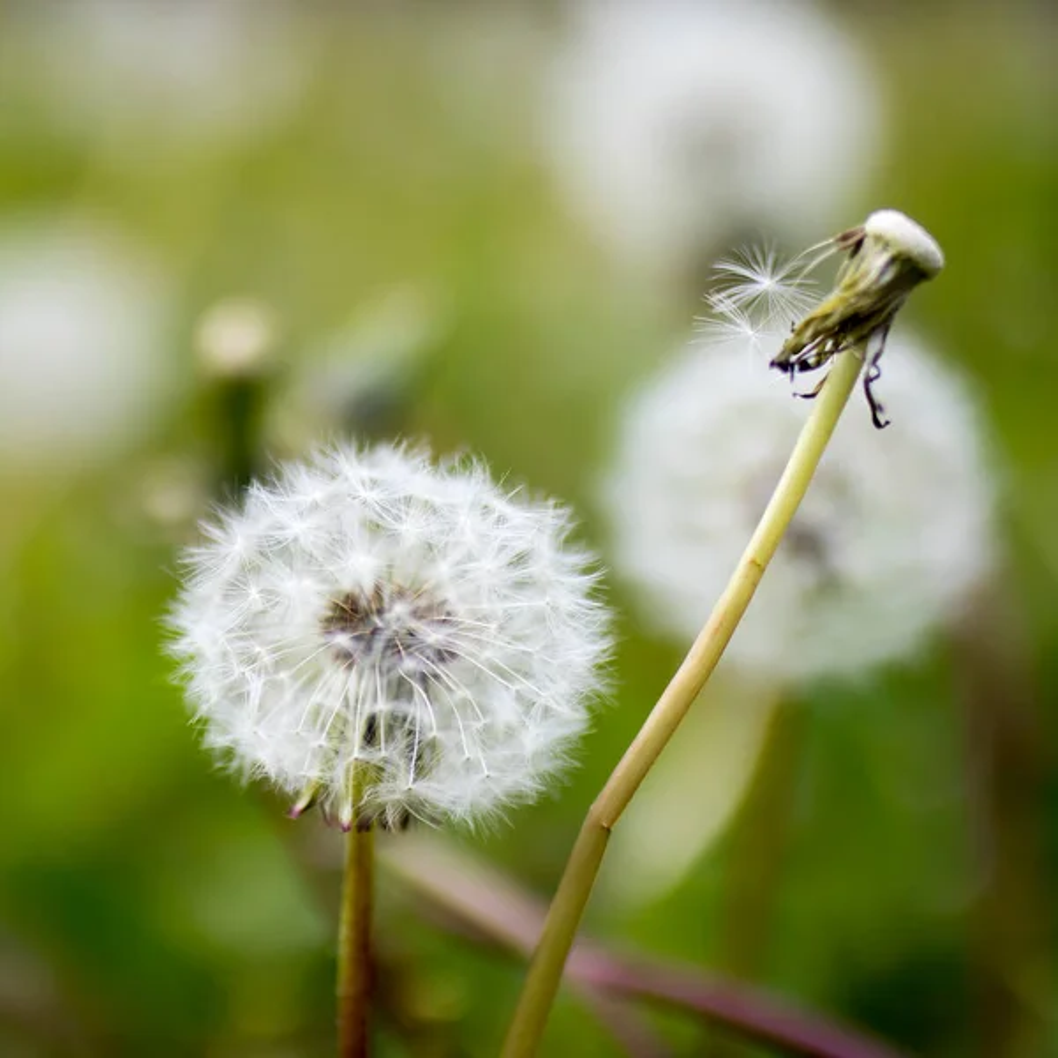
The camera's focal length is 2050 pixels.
Is the dandelion stalk at (672, 711) less than 5 inches out from the lens? Yes or no?
=> no
Find the depth of the spot at pixel (401, 741). [inches] Answer in a sentence.
=> I'd estimate 8.6 inches.
I want to know how far the spot at pixel (489, 556) is from the camera. [inches] Tell me briefly.
=> 9.1 inches, roughly.
From the spot at pixel (401, 741), how far is the dandelion stalk at (672, 711)? [inches] Answer in a sentence.
=> It's about 1.3 inches.
What's the distance between the spot at pixel (242, 676) and the spot at pixel (489, 556)? [inches] Tell me briefly.
=> 1.2 inches or so.
What's the depth to the spot at pixel (242, 676)? [inches] Answer in a sentence.
=> The camera is 8.9 inches from the spot at pixel (242, 676).
